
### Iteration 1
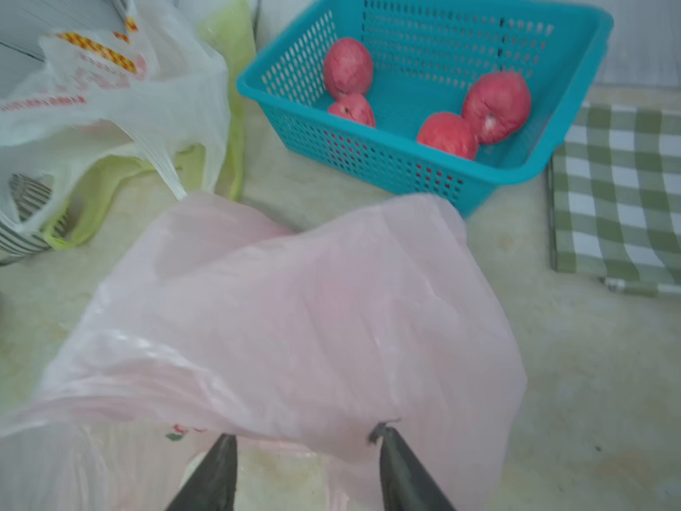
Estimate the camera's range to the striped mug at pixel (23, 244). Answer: 344 millimeters

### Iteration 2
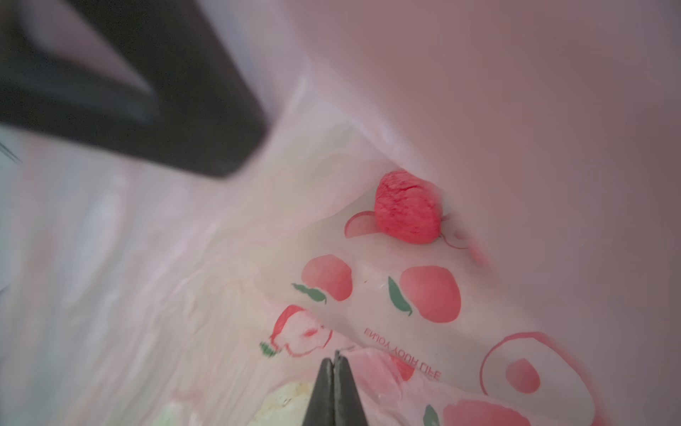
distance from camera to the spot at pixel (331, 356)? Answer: 195 millimeters
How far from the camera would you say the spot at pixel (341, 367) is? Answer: 85 millimeters
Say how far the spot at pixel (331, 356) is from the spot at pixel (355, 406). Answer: 137 millimeters
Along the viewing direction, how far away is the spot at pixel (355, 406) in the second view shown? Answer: 68 millimeters

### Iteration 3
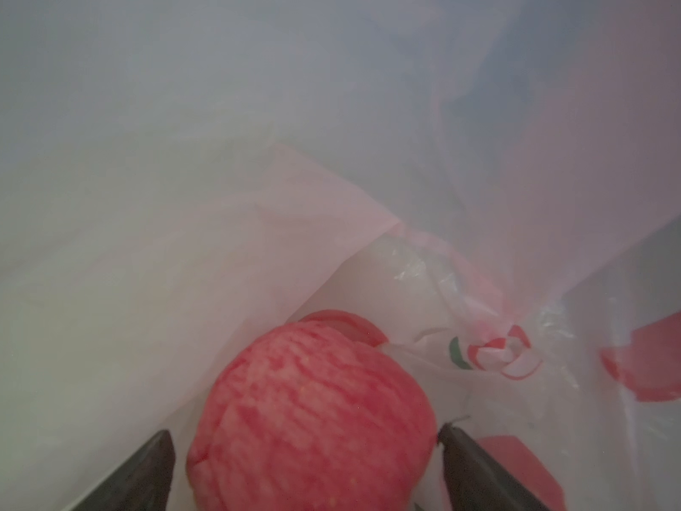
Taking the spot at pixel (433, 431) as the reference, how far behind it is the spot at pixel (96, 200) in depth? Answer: 75 millimeters
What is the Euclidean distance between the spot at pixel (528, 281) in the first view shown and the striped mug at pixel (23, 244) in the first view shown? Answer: 620 millimeters

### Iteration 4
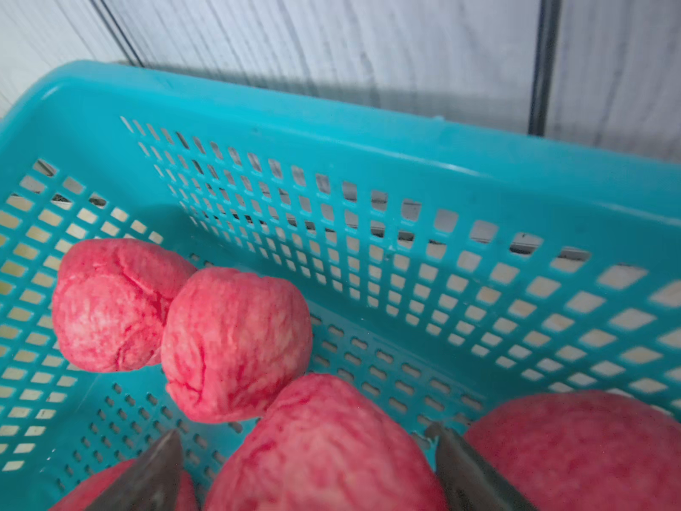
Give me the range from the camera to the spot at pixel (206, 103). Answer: 109 millimeters
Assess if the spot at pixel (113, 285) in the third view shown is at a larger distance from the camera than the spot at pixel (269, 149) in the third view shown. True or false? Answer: false
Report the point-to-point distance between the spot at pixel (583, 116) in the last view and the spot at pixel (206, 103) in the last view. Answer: 141 millimeters
